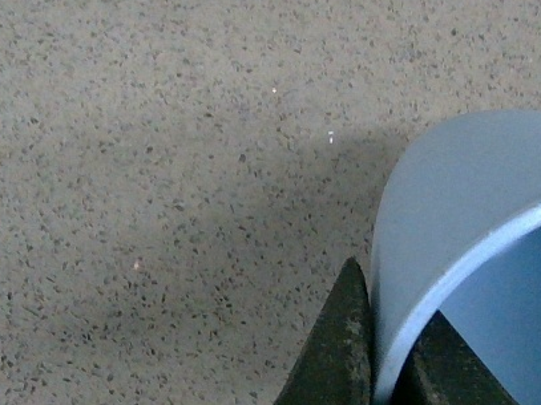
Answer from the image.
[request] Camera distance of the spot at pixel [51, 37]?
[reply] 0.250 meters
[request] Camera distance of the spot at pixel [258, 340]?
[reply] 0.220 meters
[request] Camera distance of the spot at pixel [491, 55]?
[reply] 0.253 meters
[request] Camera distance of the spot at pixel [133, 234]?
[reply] 0.228 meters
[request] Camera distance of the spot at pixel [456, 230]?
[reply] 0.074 meters
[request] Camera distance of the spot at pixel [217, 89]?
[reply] 0.245 meters
